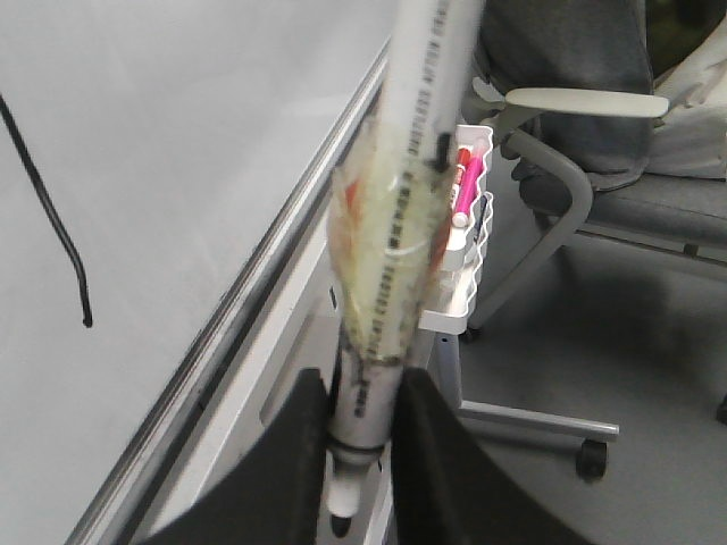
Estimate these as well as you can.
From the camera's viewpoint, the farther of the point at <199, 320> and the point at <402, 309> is the point at <199, 320>.
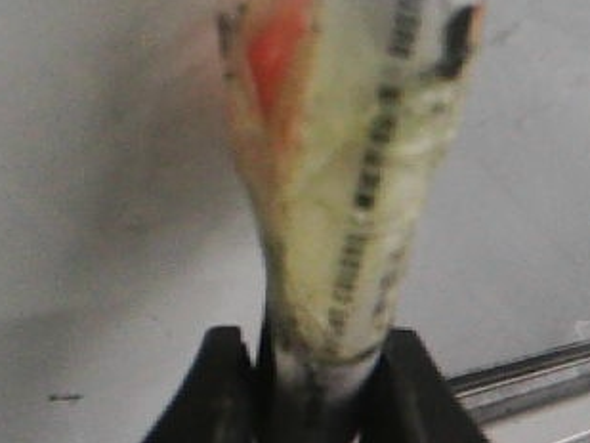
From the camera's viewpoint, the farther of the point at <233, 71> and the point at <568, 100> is the point at <568, 100>.
